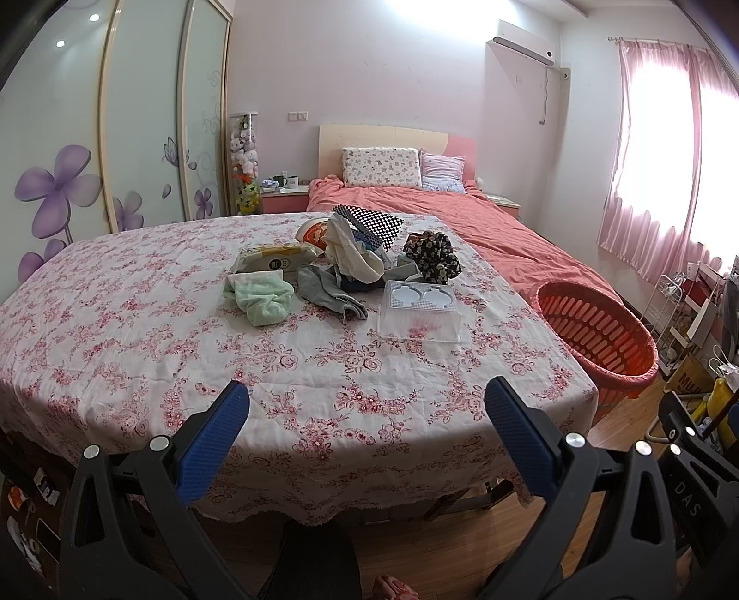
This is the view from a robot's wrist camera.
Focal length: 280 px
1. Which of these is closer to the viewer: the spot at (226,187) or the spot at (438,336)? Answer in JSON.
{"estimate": "spot at (438,336)"}
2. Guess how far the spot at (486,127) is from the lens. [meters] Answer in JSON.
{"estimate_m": 2.38}
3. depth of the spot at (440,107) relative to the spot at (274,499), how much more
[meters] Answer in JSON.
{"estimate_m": 2.03}
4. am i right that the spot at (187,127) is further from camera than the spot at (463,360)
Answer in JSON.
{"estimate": true}
